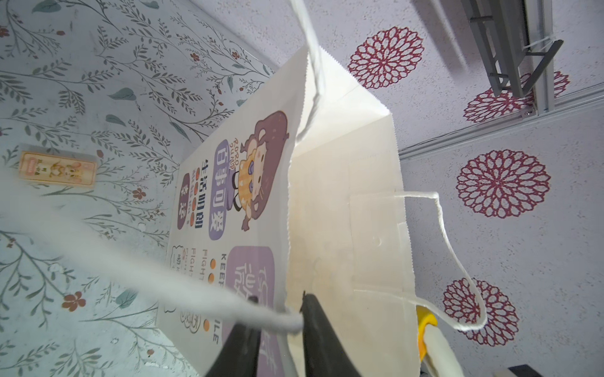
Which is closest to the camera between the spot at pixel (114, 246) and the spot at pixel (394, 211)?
The spot at pixel (394, 211).
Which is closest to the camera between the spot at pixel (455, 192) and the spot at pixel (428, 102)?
The spot at pixel (428, 102).
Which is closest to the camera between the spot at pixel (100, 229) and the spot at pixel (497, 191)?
The spot at pixel (100, 229).
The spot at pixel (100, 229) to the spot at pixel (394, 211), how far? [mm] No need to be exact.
Roughly 330 millimetres.
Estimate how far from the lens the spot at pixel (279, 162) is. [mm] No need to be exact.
Roughly 118 millimetres.
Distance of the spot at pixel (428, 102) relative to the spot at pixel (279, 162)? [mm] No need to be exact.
Roughly 722 millimetres.
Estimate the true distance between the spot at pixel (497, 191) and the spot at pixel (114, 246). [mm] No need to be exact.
Roughly 983 millimetres.
